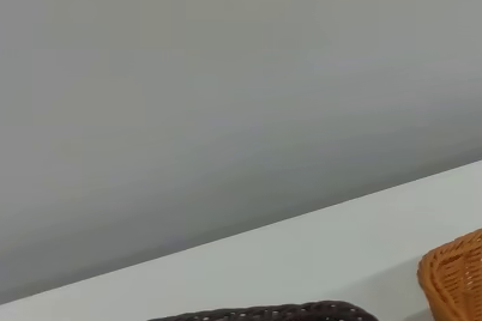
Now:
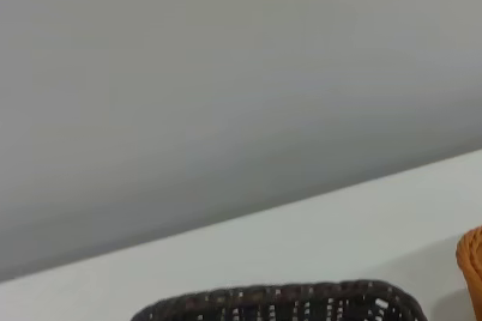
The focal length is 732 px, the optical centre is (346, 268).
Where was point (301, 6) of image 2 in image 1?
[262, 36]
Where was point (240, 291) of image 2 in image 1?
[205, 316]
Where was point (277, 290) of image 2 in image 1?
[242, 313]
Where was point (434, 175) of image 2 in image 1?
[398, 197]
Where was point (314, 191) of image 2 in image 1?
[281, 214]
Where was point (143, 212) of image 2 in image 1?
[110, 239]
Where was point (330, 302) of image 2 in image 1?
out of view
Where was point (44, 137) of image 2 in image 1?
[9, 167]
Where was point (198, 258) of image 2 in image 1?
[165, 283]
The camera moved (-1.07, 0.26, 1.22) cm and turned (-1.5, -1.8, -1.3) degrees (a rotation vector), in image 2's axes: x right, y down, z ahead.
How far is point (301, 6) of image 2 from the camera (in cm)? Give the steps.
Match in image 1: (262, 36)
Lens distortion: small
With the camera's turn undone = (262, 36) rotated by (1.5, 1.8, 1.3) degrees = (290, 14)
Parallax in x = 290 - 301 = -11 px
Pixels from centre = 290 - 346 = -56 px
Depth = (focal length · move right - pixels from centre · move ahead) / parallax = (732 · (-1.07) - (-56) · 1.22) / (-11) = (-783.24 - (-68.32)) / (-11) = -714.92 / (-11) = 65.0 cm
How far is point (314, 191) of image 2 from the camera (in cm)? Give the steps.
Match in image 1: (281, 214)
Lens distortion: small
With the camera's turn undone = (281, 214) rotated by (1.5, 1.8, 1.3) degrees = (305, 194)
Parallax in x = 305 - 314 = -9 px, too small to triangulate
Estimated depth ≈ 82.5 cm
